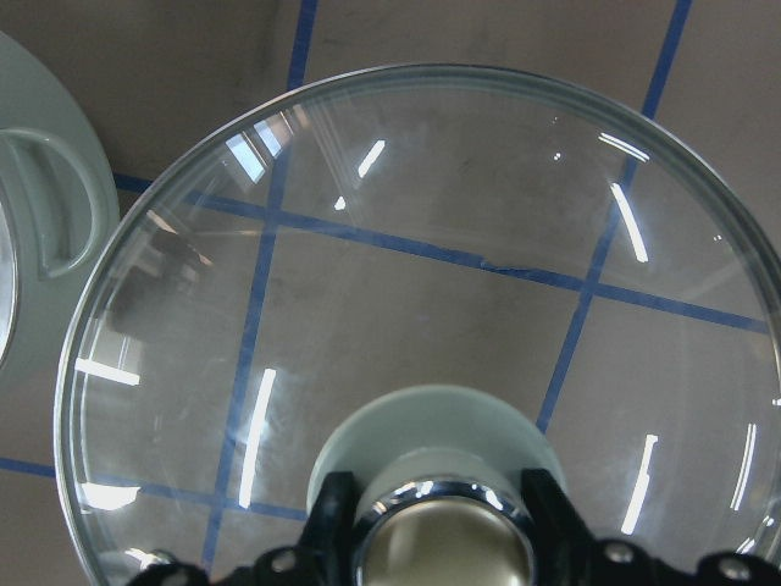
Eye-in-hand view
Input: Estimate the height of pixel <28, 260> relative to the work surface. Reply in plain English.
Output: Its height is 122 mm.
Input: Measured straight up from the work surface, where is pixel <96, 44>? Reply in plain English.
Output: It's 0 mm up.
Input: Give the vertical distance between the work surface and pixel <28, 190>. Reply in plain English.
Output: It's 116 mm up.
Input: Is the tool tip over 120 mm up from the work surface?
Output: Yes
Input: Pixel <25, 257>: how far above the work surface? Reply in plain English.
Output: It's 124 mm up.
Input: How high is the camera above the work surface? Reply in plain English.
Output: The camera is at 396 mm.
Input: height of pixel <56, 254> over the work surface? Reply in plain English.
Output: Its height is 104 mm.
